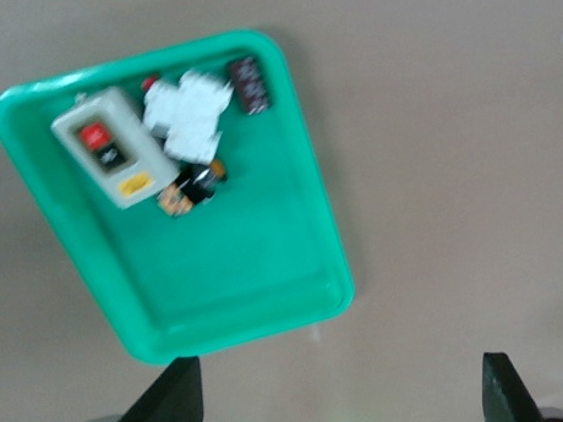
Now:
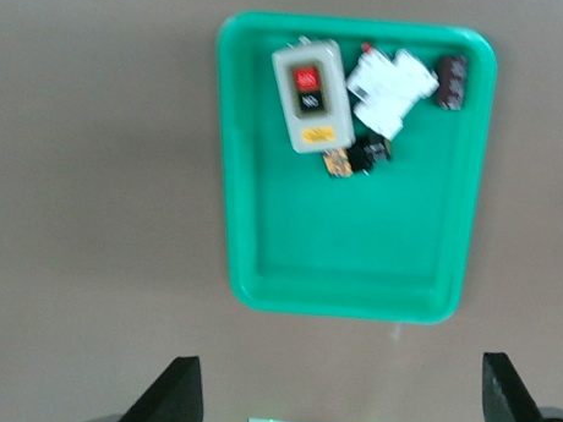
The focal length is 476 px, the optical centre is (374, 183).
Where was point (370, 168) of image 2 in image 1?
[212, 194]
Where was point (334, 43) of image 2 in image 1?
[114, 89]
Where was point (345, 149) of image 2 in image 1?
[176, 187]
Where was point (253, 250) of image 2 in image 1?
[140, 309]
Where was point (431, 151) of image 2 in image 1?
[265, 156]
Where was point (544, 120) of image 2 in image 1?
[360, 88]
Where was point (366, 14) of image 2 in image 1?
[138, 48]
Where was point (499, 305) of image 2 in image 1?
[400, 272]
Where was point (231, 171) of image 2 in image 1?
[74, 247]
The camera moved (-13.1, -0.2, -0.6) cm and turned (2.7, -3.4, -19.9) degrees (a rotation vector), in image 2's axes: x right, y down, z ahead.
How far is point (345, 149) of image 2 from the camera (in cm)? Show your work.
Same point in image 1: (176, 187)
Lens distortion: small
Corrected for the turn = (176, 187) rotated by (-2.7, 3.4, 19.9) degrees = (214, 147)
Parallax in x = 214 - 345 = -131 px
Pixels from centre = 214 - 374 = -160 px
Depth = (focal length * move right - pixels from centre * move ahead) / parallax = (476 * (-13.1) - (-160) * (-0.6)) / (-131) = (-6235.6 - 96) / (-131) = -6331.6 / (-131) = 48.3 cm
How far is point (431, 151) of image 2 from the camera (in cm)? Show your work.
Same point in image 1: (265, 156)
Lens distortion: small
Corrected for the turn = (265, 156) rotated by (-2.7, 3.4, 19.9) degrees = (306, 148)
Parallax in x = 306 - 431 = -125 px
Pixels from centre = 306 - 374 = -68 px
Depth = (focal length * move right - pixels from centre * move ahead) / parallax = (476 * (-13.1) - (-68) * (-0.6)) / (-125) = (-6235.6 - 40.8) / (-125) = -6276.4 / (-125) = 50.2 cm
